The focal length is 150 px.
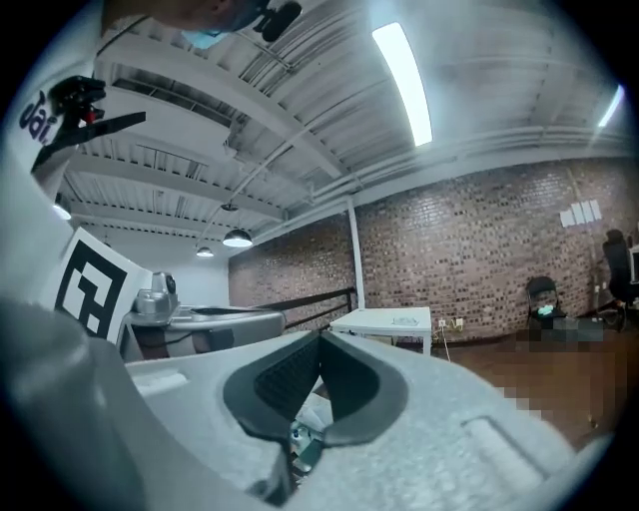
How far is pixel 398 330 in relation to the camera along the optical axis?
93.9cm

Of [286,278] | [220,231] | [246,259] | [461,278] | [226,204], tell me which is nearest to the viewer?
[461,278]

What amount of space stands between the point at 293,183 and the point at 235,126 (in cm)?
122.9

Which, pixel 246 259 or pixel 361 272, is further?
pixel 246 259

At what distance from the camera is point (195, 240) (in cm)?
461.8

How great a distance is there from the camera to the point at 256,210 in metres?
3.012

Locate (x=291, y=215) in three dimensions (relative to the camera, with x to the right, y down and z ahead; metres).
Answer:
(-0.749, -1.014, 3.703)

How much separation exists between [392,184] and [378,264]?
4.413ft

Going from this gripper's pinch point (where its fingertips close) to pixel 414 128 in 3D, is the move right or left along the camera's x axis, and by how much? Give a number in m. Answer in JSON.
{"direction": "right", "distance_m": 0.876}

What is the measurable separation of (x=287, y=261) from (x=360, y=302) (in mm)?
2006

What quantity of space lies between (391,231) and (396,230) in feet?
0.258

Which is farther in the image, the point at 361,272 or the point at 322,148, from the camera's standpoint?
the point at 361,272

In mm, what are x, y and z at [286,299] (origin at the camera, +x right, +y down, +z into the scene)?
(-821, 1053, 3451)

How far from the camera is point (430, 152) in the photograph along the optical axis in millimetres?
1539

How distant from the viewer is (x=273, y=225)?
13.539 feet

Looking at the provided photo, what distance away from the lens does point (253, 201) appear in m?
2.962

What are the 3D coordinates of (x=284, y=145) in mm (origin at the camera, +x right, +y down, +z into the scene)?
(-395, -1185, 1397)

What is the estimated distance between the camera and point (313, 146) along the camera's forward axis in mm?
1644

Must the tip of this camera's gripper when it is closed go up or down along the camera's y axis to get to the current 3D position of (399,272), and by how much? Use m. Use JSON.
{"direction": "down", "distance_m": 0.206}

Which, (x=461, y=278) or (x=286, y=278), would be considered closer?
(x=461, y=278)

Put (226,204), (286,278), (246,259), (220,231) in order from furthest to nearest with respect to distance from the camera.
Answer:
(246,259)
(220,231)
(286,278)
(226,204)

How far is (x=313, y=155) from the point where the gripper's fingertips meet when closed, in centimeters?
212.2

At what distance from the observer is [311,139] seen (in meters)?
1.634

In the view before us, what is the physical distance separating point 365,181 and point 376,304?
1.933 metres

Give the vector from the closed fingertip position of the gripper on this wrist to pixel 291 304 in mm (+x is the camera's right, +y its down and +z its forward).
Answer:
(-264, 398, 1220)

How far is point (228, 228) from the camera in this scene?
168.18 inches

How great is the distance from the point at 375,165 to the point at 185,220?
457.2 cm
